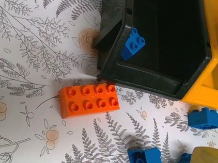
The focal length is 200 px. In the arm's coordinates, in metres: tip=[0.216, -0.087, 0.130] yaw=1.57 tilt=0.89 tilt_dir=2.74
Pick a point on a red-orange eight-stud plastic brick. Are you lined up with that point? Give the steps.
Red-orange eight-stud plastic brick: at (90, 100)
Spot straight below the gripper: (37, 156)
Offset right in the picture ≈ 0.048 m
Offset up in the picture ≈ 0.057 m
Picture right, in the arm's axes = (cos(yaw), sin(yaw)) = (cos(1.57), sin(1.57)) = (0.001, 1.000)
Picture up, in the arm's axes = (-sin(yaw), cos(yaw)) = (-1.000, 0.001)
Move = offset right * picture right + offset up * picture up = 0.048 * (0.001, 1.000) + 0.057 * (-1.000, 0.001) = (-0.057, 0.048) m
New position = tip + move = (0.216, -0.087) + (-0.057, 0.048) = (0.159, -0.039) m
Length of the move = sqrt((-0.057)^2 + 0.048^2) = 0.075 m
Lined up (within 0.02 m)? 0.075 >= 0.02, so no
